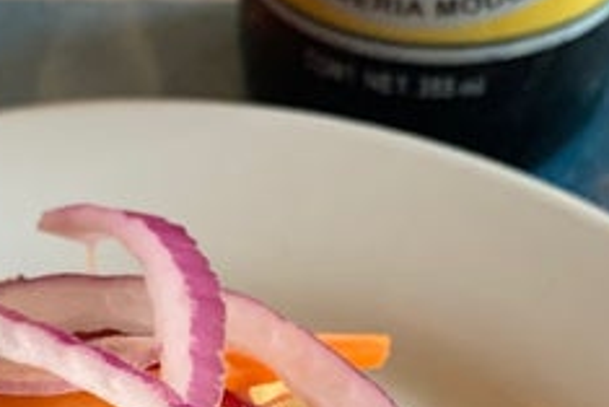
Seen from the camera, the brown glass bottle at (436, 89) lies at a depth of 39.7 cm.
